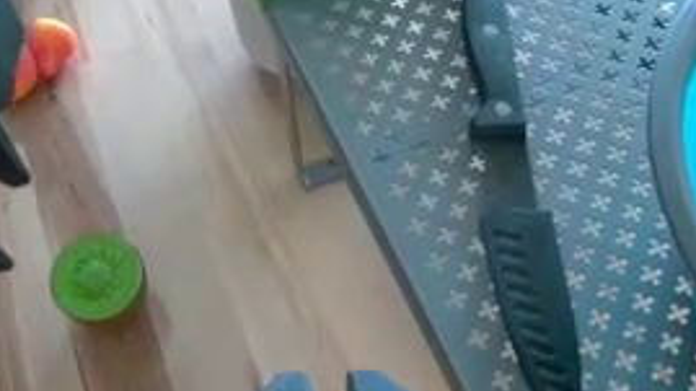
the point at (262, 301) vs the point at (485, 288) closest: point at (485, 288)
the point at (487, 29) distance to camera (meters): 0.342
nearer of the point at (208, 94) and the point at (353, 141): point at (353, 141)
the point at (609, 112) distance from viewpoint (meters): 0.329
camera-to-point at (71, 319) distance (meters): 0.435
